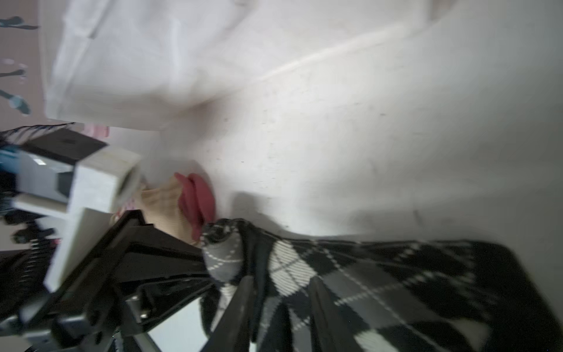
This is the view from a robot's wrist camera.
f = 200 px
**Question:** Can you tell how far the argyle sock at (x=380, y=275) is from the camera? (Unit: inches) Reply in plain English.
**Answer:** The range from the camera to the argyle sock at (x=380, y=275) is 3.9 in.

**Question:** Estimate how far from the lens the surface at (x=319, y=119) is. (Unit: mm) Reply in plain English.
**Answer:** The surface at (x=319, y=119) has a depth from the camera of 124 mm.

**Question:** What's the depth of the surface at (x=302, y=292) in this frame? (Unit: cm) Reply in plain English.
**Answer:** The distance between the lens and the surface at (x=302, y=292) is 12.7 cm.

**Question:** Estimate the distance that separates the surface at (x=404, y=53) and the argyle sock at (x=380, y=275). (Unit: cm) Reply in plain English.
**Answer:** The real-world distance between the surface at (x=404, y=53) and the argyle sock at (x=380, y=275) is approximately 10.3 cm.

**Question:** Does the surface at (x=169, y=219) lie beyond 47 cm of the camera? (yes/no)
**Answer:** No

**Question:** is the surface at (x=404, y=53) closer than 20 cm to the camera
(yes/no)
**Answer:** Yes

